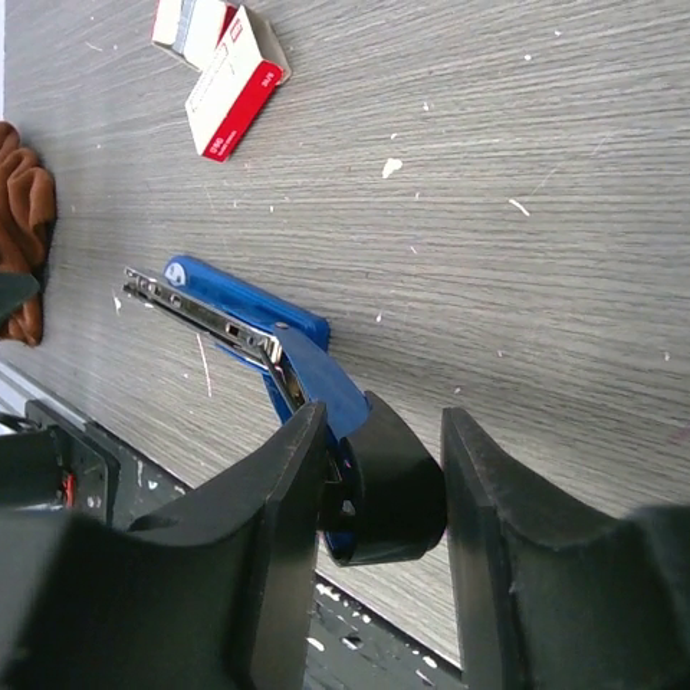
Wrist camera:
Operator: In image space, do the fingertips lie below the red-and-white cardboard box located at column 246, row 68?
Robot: yes
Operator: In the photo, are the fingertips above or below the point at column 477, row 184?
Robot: below
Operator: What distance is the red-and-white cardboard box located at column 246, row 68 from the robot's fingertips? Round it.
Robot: 0.21 m
